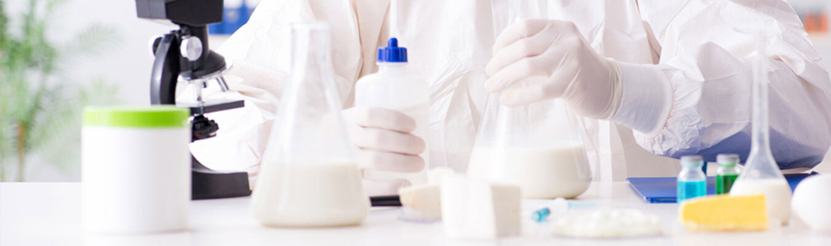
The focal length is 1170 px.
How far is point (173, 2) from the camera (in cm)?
115.2
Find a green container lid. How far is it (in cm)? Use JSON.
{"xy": [136, 116], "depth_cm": 96.4}
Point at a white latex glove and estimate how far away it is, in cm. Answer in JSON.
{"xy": [555, 69], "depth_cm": 134.8}
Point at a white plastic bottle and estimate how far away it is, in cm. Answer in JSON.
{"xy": [396, 99], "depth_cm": 122.4}
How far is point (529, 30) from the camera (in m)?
1.336
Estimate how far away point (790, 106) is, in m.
1.689
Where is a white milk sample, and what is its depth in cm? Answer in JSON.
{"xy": [535, 168], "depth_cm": 115.5}
